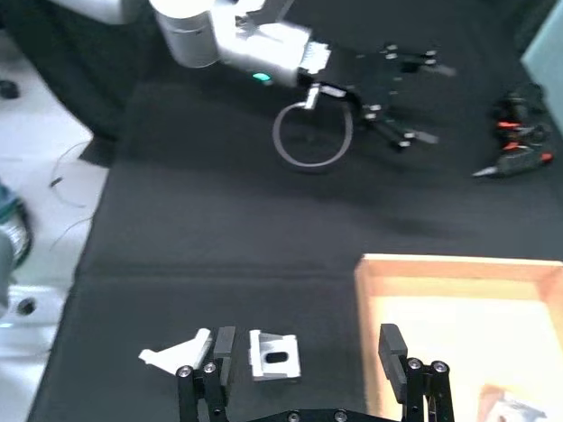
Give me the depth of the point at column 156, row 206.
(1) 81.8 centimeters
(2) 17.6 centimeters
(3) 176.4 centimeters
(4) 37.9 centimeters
(4)
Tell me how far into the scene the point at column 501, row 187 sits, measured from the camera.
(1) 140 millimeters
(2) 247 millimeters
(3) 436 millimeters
(3)
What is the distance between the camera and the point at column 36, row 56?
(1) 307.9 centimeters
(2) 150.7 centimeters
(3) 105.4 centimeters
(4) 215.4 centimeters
(3)
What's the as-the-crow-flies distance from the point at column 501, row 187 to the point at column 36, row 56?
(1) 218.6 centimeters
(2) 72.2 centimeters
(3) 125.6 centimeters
(3)
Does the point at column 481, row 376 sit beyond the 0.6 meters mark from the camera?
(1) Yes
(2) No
(2)
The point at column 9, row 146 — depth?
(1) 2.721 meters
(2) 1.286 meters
(2)
